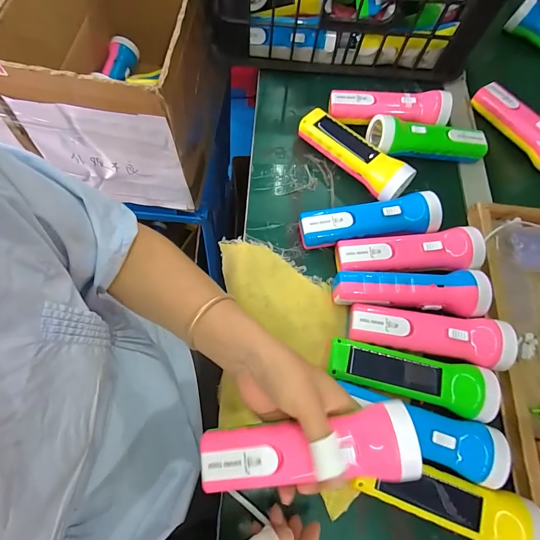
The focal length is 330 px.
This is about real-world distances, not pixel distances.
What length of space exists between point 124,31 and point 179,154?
357 mm

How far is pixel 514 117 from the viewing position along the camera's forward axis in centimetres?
48.3

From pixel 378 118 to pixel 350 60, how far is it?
0.135 meters

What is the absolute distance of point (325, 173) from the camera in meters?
0.447

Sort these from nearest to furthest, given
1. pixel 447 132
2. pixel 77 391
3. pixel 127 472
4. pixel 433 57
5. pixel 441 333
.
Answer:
pixel 77 391 < pixel 441 333 < pixel 127 472 < pixel 447 132 < pixel 433 57

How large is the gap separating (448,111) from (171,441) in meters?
0.559

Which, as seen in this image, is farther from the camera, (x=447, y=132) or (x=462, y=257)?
(x=447, y=132)

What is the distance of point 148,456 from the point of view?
0.388 metres

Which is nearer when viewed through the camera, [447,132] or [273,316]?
[273,316]

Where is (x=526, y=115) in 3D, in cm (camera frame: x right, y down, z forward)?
(37.4, -22.5, 47.5)

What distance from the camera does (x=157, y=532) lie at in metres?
0.385

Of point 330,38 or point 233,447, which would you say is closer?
point 233,447

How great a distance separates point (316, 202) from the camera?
0.429 metres

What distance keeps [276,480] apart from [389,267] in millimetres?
241

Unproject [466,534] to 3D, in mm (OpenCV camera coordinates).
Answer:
(171, 231, 289)

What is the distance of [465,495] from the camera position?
29.5cm

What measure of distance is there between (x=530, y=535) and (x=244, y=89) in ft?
4.417

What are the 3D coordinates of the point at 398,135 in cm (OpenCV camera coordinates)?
(16.8, -17.6, 42.8)

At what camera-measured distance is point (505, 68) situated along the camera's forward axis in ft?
2.028

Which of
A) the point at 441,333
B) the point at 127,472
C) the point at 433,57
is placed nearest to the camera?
the point at 441,333

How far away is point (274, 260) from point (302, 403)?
0.190m

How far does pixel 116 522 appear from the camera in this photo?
0.363 m

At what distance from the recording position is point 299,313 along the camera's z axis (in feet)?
1.238
